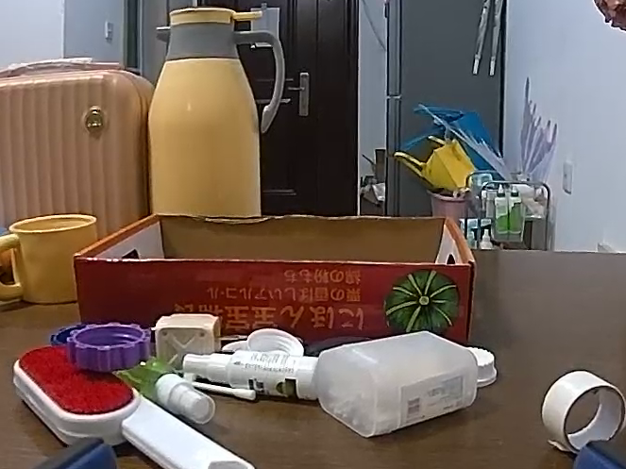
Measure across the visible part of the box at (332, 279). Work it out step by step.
Actual size ≈ 32.4 cm
Edge pixels: (76, 279), (472, 279)
Size in the image = 472 - 76 = 396 px
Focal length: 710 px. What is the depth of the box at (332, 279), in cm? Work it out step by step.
Depth = focal length * actual size / size in the image = 710 * 32.4 / 396 = 58.1 cm
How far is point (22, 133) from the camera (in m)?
0.79
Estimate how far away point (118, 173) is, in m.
0.81
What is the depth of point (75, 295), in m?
0.68
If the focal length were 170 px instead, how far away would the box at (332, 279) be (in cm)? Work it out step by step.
Depth = focal length * actual size / size in the image = 170 * 32.4 / 396 = 13.9 cm
